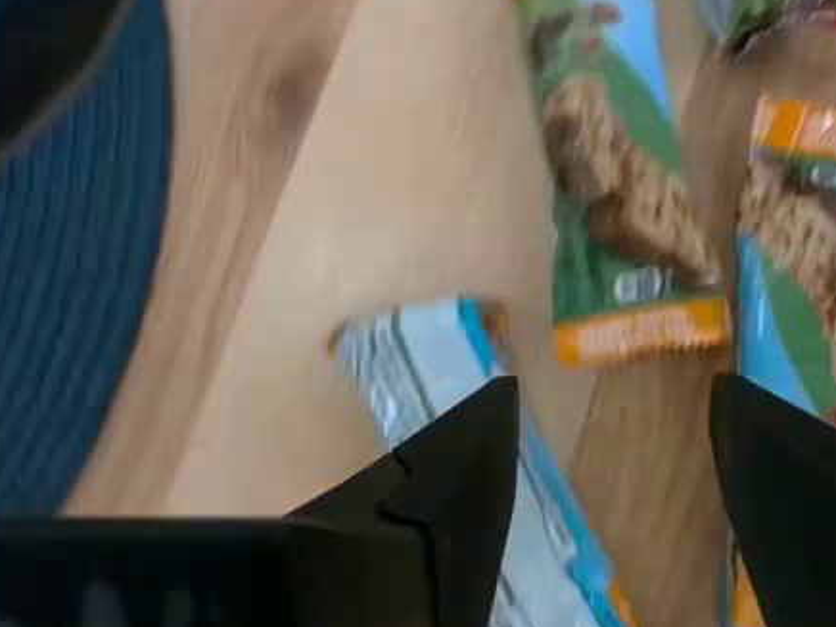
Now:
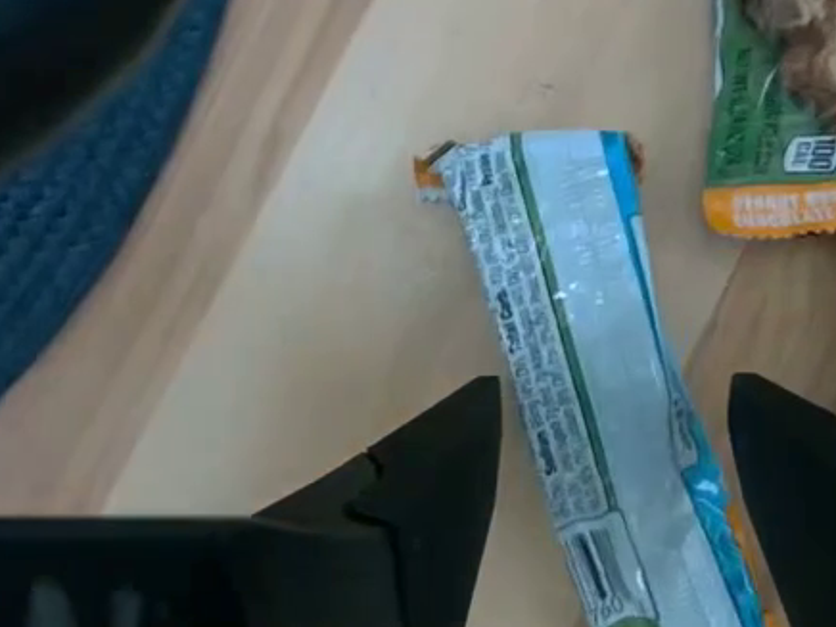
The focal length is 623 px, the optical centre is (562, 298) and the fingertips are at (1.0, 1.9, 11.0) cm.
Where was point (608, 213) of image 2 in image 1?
[471, 366]
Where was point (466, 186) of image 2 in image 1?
[360, 360]
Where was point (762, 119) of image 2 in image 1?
[587, 268]
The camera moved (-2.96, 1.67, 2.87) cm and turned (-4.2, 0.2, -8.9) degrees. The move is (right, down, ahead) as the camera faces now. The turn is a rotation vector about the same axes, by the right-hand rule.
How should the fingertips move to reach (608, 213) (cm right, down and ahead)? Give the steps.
Match in image 1: (471, 366)
Lens distortion: small
Without the rotation = (471, 366) rotated by (4.2, -0.2, 8.9) degrees = (463, 305)
Shift in x = 463 - 608 = -145 px
Pixels from centre = 463 - 562 = -99 px
Depth = (focal length * move right - pixels from centre * move ahead) / shift = (623 * (-2.96) - (-99) * 2.87) / (-145) = (-1844.08 - (-284.13)) / (-145) = -1559.95 / (-145) = 10.8 cm
Right of the camera = (x - centre x) * depth / focal length = (608 - 562) * 10.8 / 623 = 0.8 cm
Down from the camera = (y - centre y) * depth / focal length = (213 - 298) * 10.8 / 623 = -1.5 cm
From the fingertips = (right, down, depth) - fingertips = (0.8, -1.5, 10.8) - (1.0, 1.9, 11.0) = (-0.2, -3.4, -0.2) cm
Between the fingers? no
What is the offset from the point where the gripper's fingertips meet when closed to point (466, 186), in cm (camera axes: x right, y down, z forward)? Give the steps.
Match in image 1: (360, 360)
Lens distortion: small
Without the rotation = (360, 360) rotated by (4.2, -0.2, 8.9) degrees = (355, 282)
Shift in x = 355 - 466 = -111 px
Pixels from centre = 355 - 562 = -207 px
Depth = (focal length * move right - pixels from centre * move ahead) / shift = (623 * (-2.96) - (-207) * 2.87) / (-111) = (-1844.08 - (-594.09)) / (-111) = -1249.99 / (-111) = 11.3 cm
Right of the camera = (x - centre x) * depth / focal length = (466 - 562) * 11.3 / 623 = -1.7 cm
Down from the camera = (y - centre y) * depth / focal length = (186 - 298) * 11.3 / 623 = -2.0 cm
From the fingertips = (right, down, depth) - fingertips = (-1.7, -2.0, 11.3) - (1.0, 1.9, 11.0) = (-2.7, -3.9, 0.3) cm
Between the fingers? no
